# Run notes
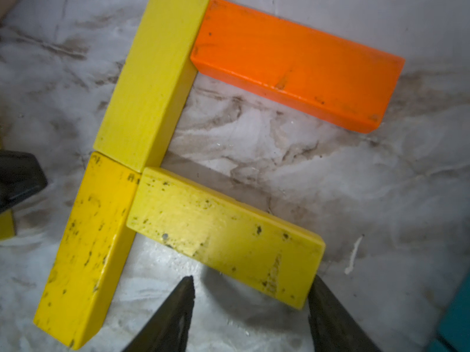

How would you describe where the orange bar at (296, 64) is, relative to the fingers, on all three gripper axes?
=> For the jaws to reach the orange bar at (296, 64), they need to travel 19 millimeters to the right, 90 millimeters up and 35 millimeters forward.
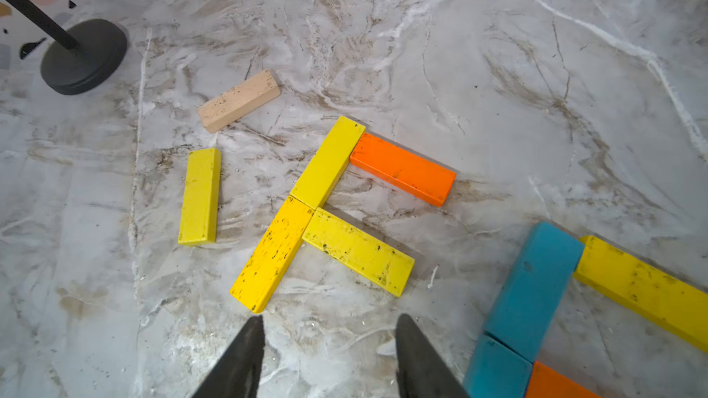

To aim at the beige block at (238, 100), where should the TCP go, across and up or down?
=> To line the gripper up with the beige block at (238, 100), it should move 102 millimeters to the left and 25 millimeters up.
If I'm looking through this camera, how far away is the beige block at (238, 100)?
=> The beige block at (238, 100) appears at a camera distance of 295 millimeters.
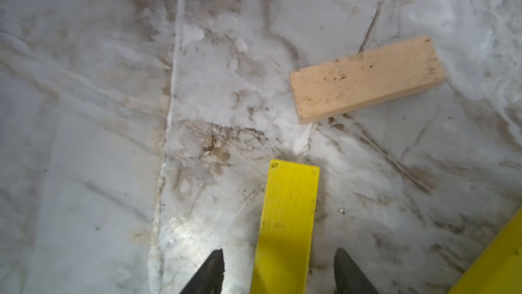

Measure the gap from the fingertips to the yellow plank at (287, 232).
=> From the end effector fingertips to the yellow plank at (287, 232) it is 16 millimeters.
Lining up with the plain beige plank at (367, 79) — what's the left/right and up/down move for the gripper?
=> The alignment correction needed for the plain beige plank at (367, 79) in the gripper's own frame is 52 millimeters to the right and 69 millimeters up.
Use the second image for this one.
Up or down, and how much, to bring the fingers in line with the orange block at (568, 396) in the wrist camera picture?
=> In the wrist view, the vertical jog that puts the tool tip in line with the orange block at (568, 396) is 102 millimeters down.
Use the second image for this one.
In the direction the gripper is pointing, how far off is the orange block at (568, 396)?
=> The axial distance from the jaws to the orange block at (568, 396) is 32 millimeters.
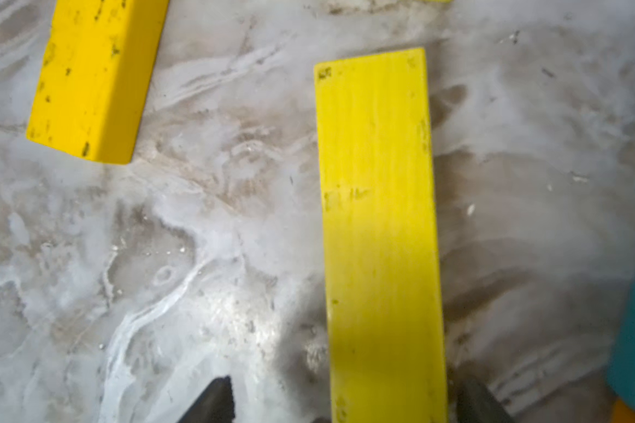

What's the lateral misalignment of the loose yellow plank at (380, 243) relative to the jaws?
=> The lateral shift required before the jaws line up with the loose yellow plank at (380, 243) is 8 millimeters to the right.
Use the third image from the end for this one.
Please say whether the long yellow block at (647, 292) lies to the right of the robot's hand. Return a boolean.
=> true
